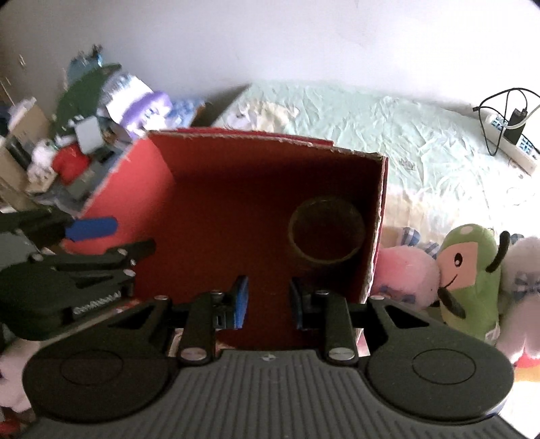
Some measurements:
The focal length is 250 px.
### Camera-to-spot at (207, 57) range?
57.9 cm

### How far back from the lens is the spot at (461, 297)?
17.3 cm

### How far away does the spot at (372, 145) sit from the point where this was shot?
40.9 cm

